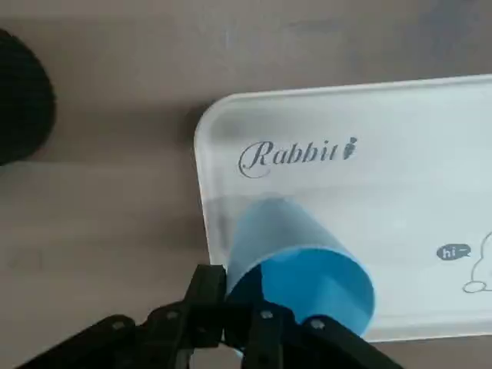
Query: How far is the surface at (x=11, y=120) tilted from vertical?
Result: 2 deg
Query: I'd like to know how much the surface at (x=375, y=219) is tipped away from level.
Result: 0 deg
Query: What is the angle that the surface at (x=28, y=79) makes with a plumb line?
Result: 1 deg
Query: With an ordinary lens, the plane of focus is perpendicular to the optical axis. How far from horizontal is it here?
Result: 18 deg
